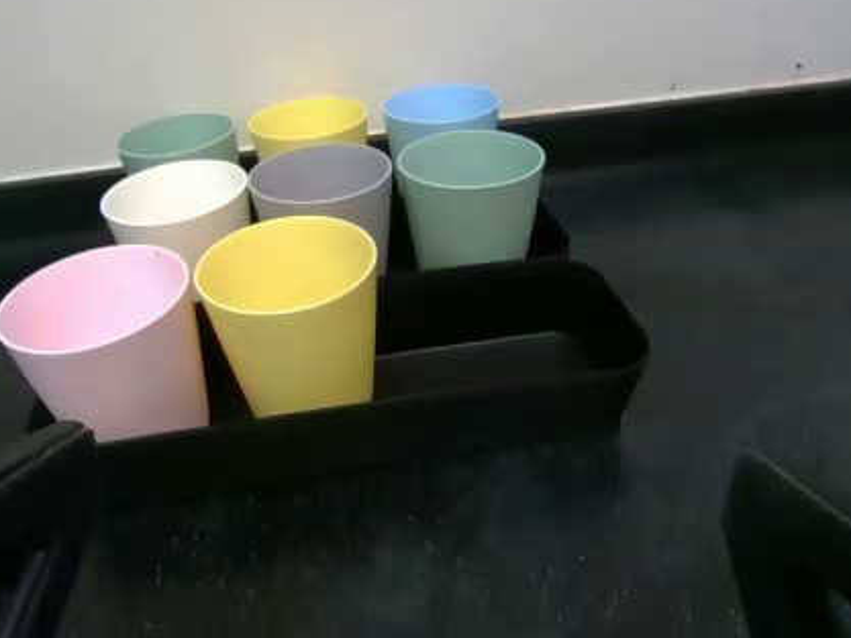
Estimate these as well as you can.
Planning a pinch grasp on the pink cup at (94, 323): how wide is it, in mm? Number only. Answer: 68
